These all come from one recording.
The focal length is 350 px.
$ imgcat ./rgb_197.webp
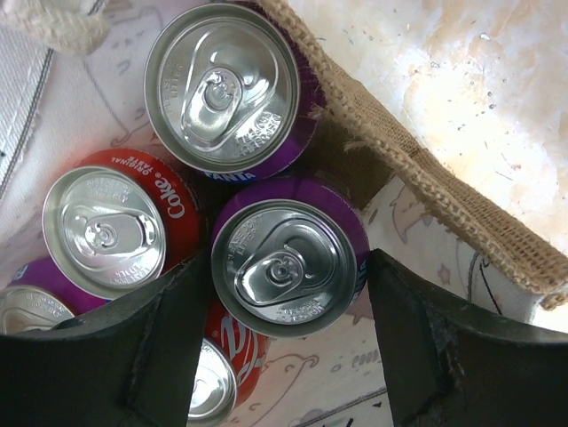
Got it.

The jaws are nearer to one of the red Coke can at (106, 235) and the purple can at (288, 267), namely the purple can.
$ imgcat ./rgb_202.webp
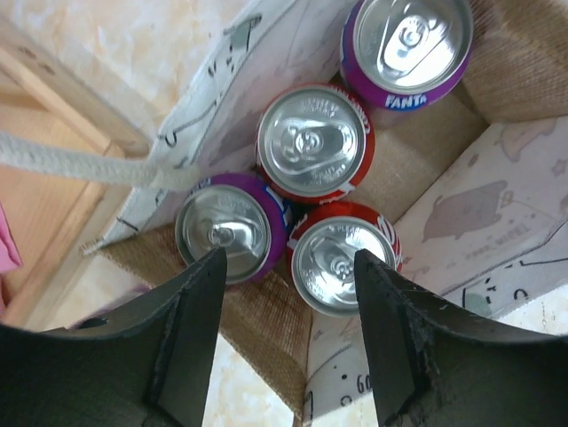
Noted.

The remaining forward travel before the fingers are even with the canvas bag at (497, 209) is 4.1 cm.
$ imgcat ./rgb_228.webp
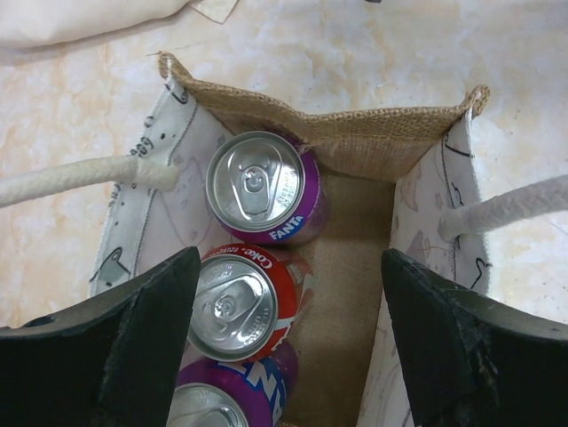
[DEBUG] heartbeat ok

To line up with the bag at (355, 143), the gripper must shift right.
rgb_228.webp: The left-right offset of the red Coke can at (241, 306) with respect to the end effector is 2.5 cm to the left.
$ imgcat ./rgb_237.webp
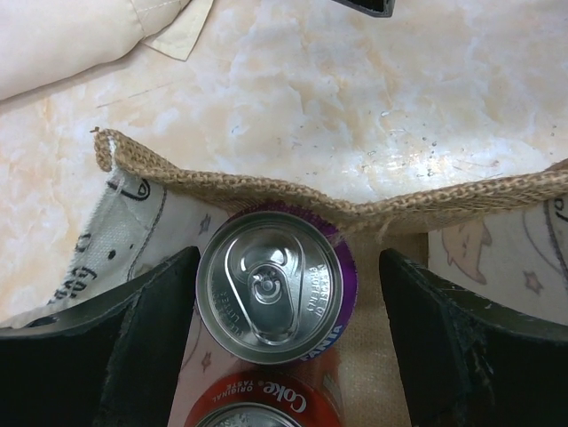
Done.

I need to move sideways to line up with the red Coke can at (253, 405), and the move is 1.2 cm to the left.
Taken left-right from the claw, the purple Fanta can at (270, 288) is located 0.7 cm to the left.
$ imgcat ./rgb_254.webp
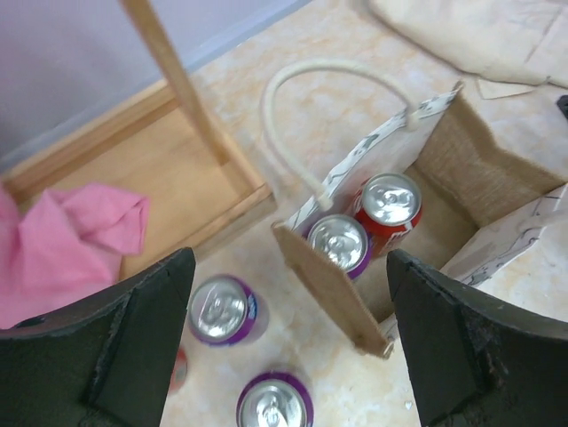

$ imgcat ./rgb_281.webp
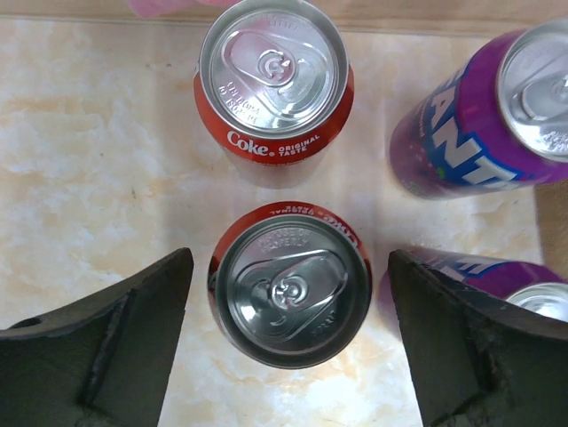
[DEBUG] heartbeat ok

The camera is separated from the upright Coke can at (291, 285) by 12.2 cm.
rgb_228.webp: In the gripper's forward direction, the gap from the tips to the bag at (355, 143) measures 5.4 cm.
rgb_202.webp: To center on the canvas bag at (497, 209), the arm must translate right.
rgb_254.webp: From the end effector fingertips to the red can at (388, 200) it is 19.8 cm.
